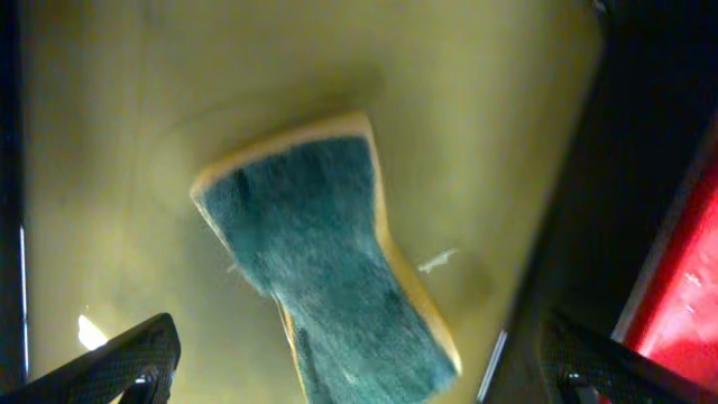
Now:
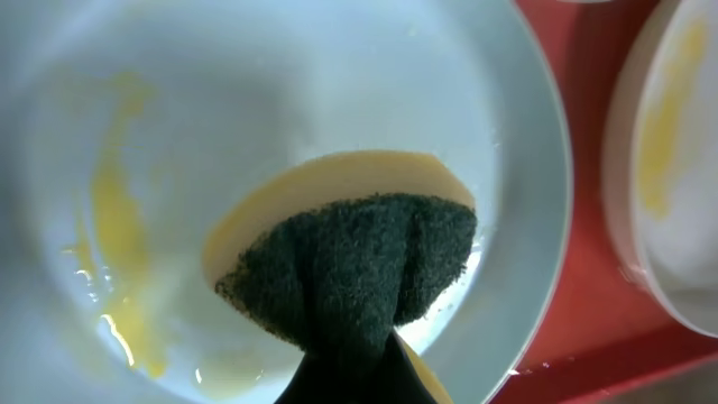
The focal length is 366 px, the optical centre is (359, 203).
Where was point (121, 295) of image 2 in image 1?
out of view
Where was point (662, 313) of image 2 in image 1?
out of view
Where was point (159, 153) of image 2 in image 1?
out of view
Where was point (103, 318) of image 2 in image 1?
out of view
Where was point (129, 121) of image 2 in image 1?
out of view
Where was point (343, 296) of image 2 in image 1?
moved
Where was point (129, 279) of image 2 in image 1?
out of view
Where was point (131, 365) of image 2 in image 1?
out of view
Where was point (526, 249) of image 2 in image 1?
out of view
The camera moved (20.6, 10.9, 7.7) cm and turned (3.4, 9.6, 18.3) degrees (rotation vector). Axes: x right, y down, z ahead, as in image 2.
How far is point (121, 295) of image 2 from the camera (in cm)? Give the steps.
Match in image 1: out of view, so can't triangulate
Estimated depth ≈ 11.3 cm
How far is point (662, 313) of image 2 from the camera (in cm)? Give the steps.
Match in image 1: out of view, so can't triangulate
Estimated depth ≈ 18.7 cm
